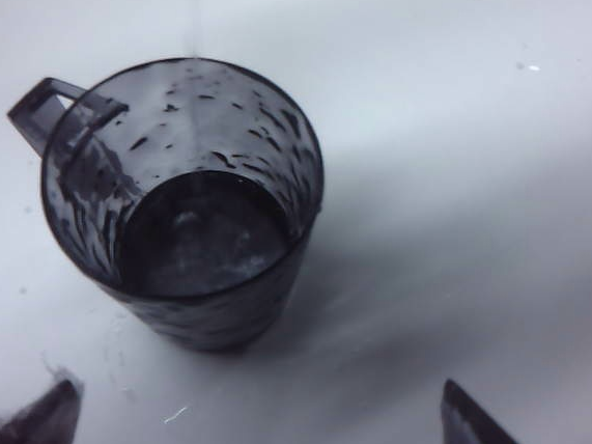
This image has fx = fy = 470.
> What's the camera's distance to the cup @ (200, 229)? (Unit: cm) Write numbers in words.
Twenty-one centimetres
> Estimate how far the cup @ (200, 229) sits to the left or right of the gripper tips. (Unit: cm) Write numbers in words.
Four centimetres left
